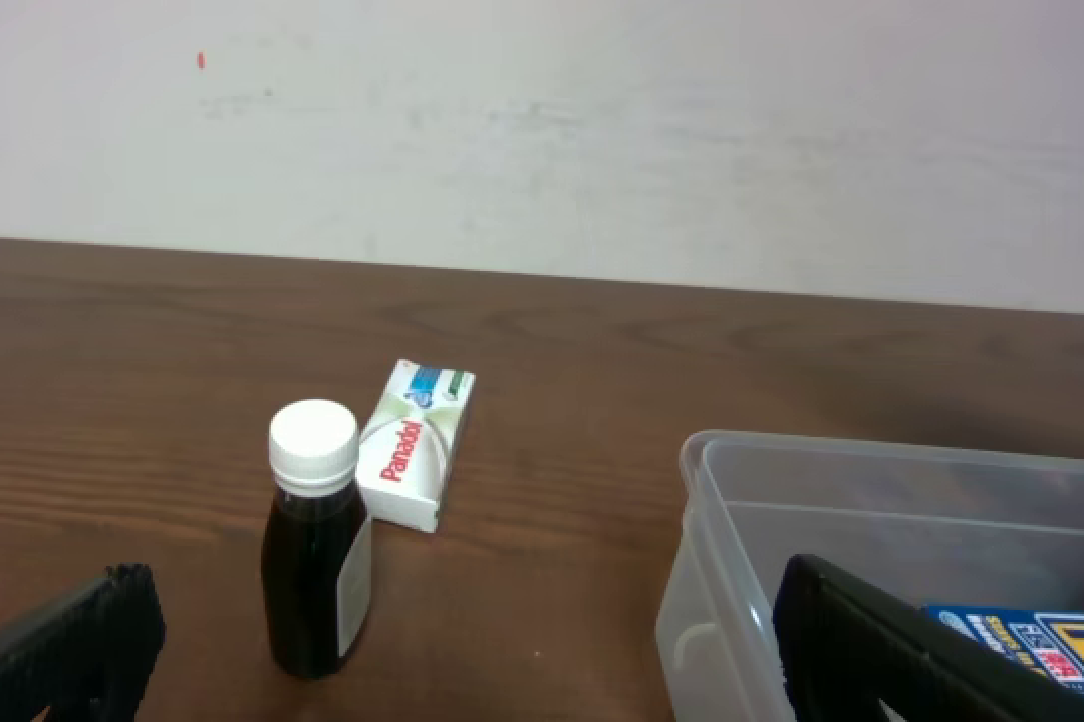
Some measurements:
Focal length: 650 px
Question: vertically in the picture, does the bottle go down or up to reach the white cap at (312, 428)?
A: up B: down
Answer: A: up

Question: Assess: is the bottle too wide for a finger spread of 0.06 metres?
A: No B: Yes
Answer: A: No

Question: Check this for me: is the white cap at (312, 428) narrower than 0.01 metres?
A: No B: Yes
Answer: A: No

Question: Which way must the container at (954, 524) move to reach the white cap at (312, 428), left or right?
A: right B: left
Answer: B: left

